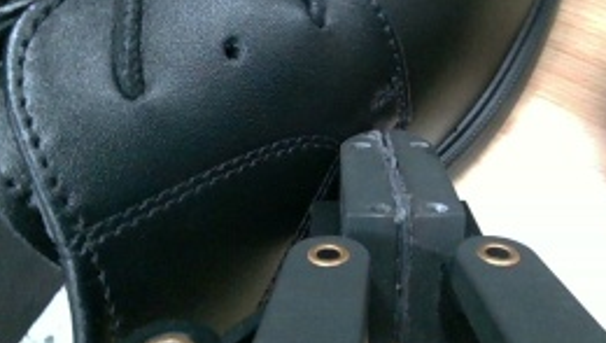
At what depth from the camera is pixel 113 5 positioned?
8.1cm

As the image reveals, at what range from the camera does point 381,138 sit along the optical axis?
10.3 centimetres

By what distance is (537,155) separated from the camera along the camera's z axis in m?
0.151

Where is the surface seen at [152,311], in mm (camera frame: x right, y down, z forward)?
(-23, 22, 83)

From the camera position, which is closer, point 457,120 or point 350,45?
point 350,45

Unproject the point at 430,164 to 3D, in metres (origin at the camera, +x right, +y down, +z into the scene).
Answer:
(0.023, -0.001, 0.089)

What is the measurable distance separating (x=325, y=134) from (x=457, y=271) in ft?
0.125

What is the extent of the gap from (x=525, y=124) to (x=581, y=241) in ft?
0.129

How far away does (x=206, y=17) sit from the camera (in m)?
0.085

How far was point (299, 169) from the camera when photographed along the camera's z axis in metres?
0.094

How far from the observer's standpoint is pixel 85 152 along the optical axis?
0.076 m

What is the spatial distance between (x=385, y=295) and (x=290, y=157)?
0.097ft

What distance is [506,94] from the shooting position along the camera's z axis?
149 mm

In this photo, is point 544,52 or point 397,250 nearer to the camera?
point 397,250

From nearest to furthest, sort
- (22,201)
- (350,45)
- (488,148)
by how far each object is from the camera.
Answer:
(22,201) → (350,45) → (488,148)

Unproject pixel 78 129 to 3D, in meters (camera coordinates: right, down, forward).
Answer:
(-0.033, -0.006, 0.076)

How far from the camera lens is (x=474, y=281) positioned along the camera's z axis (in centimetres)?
6.5

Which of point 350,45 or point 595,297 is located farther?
point 595,297

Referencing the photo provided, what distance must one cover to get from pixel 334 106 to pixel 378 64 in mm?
14

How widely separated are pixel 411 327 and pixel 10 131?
0.221 ft

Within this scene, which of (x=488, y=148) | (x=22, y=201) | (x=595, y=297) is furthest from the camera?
(x=488, y=148)

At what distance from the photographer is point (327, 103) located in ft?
0.311

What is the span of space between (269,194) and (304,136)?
0.012 m
